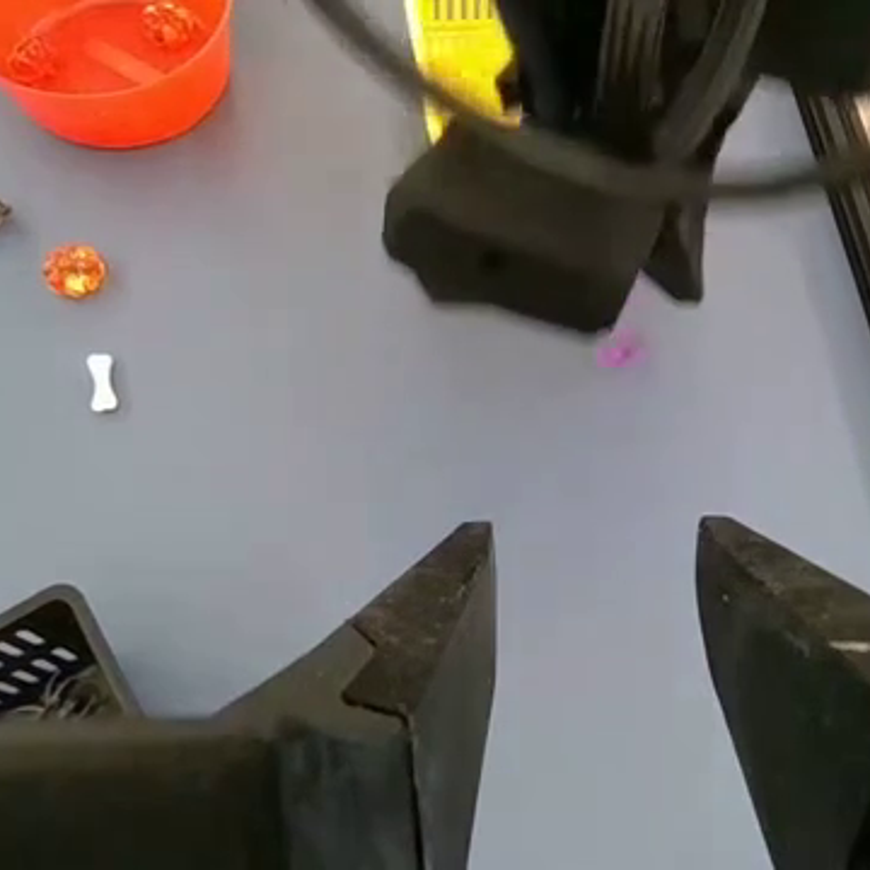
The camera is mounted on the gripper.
Q: how far is the white bone at <100, 383> in front of gripper along the direction its pointing
A: 21.5 centimeters
Q: For alignment with the white bone at <100, 383>, would you move the gripper left or right?
A: left
